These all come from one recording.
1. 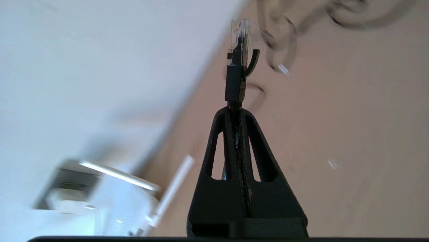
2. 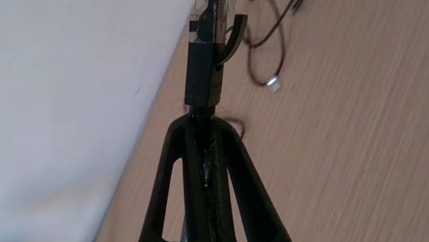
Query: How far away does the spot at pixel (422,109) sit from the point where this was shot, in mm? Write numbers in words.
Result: Three hundred thirty-seven millimetres
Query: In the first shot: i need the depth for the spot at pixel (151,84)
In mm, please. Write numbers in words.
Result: Four hundred eighty-four millimetres
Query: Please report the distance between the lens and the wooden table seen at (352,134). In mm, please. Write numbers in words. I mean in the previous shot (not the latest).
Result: Three hundred thirty-five millimetres
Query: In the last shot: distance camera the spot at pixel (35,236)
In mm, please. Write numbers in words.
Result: Four hundred ninety-two millimetres
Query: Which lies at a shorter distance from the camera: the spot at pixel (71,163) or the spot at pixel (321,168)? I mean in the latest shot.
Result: The spot at pixel (321,168)
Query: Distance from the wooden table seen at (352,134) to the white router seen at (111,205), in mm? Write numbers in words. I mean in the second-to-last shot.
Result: Five hundred nineteen millimetres
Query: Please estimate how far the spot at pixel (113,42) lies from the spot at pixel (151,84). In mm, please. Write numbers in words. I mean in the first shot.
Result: One hundred thirteen millimetres
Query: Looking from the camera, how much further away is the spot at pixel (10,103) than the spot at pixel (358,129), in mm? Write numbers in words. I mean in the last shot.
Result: Ninety millimetres
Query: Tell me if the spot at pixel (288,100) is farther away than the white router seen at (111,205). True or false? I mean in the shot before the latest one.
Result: False
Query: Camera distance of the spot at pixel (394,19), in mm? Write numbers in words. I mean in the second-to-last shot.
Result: Three hundred sixty-seven millimetres
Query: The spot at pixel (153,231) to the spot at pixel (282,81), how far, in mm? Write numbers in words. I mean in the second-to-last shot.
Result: Four hundred twenty-eight millimetres
